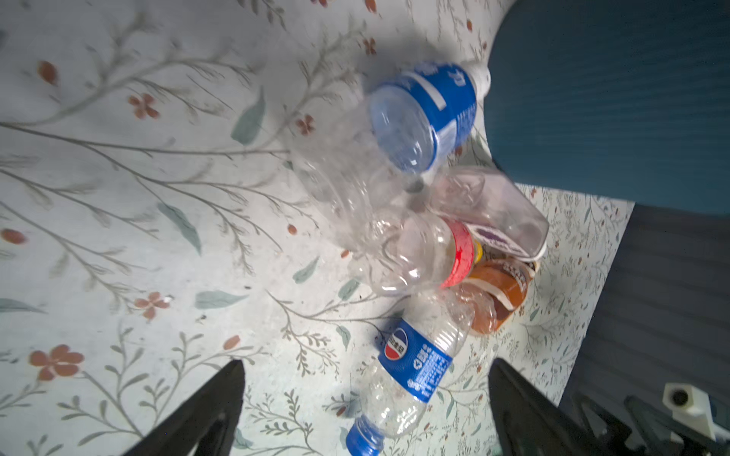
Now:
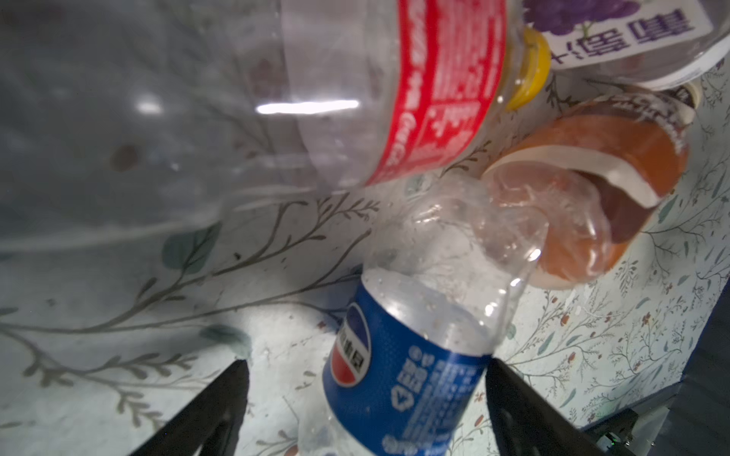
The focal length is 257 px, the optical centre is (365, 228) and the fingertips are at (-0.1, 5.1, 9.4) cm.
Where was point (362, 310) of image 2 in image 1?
[404, 331]
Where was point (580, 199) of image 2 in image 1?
[488, 302]
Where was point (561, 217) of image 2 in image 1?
[482, 307]
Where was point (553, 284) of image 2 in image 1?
[475, 334]
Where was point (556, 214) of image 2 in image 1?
[480, 305]
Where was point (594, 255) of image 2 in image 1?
[491, 323]
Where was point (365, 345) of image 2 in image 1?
[405, 343]
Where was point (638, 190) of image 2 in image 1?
[506, 303]
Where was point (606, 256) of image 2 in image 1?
[495, 324]
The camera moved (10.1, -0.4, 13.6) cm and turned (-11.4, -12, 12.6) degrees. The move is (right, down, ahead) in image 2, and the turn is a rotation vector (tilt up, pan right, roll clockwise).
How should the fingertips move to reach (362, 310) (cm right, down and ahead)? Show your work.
In image 1: (404, 331)
Lens distortion: small
Without the rotation = (404, 331) rotated by (11.4, 12, -12.6) degrees = (474, 263)
Disparity in x = 474 - 362 = 112 px
Pixels from centre = 474 - 365 = 109 px
Depth = (focal length * move right - pixels from centre * move ahead) / disparity = (257 * 10.1 - 109 * 13.6) / 112 = (2595.7 - 1482.4) / 112 = 1113.3 / 112 = 9.9 cm
Right of the camera ~ -0.1 cm
Down from the camera ~ 3.0 cm
From the fingertips = (right, down, depth) - fingertips = (-0.1, 3.0, 9.9) - (-0.1, 5.1, 9.4) = (0.0, -2.1, 0.5) cm
Is that point where the fingertips would close? maybe
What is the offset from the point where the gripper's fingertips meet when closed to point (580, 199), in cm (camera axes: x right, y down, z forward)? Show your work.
In image 1: (488, 302)
Lens distortion: small, but non-square pixels can throw off triangulation
Depth by eye ~ 8.8 cm
Right of the camera = (x - centre x) * depth / focal length = (580 - 365) * 8.8 / 257 = 7.4 cm
Down from the camera = (y - centre y) * depth / focal length = (199 - 228) * 8.8 / 257 = -1.0 cm
From the fingertips = (right, down, depth) - fingertips = (7.4, -1.0, 8.8) - (-0.1, 5.1, 9.4) = (7.5, -6.1, -0.6) cm
Is that point where the fingertips would close? no
